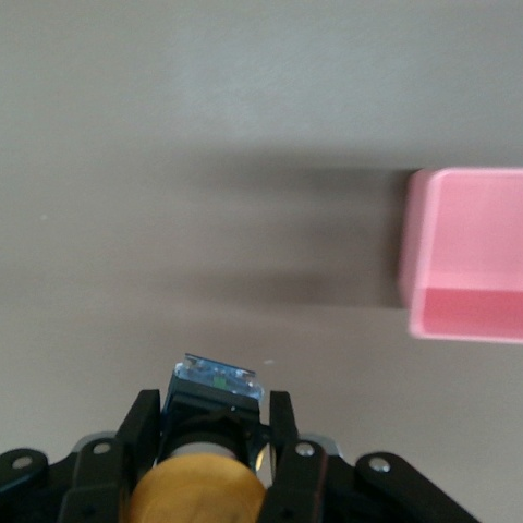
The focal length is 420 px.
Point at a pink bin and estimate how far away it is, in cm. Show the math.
Position in the image: (495, 269)
Edges: (494, 340), (497, 169)
Span in pixels = sqrt((497 - 494)^2 + (340 - 169)^2) = 171 px
Actual span: about 12.4 cm
Distance = focal length * actual span / span in pixels = 420 * 12.4 / 171 = 30.5 cm
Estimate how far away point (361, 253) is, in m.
0.337
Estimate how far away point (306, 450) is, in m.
0.115
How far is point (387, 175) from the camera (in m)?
0.316
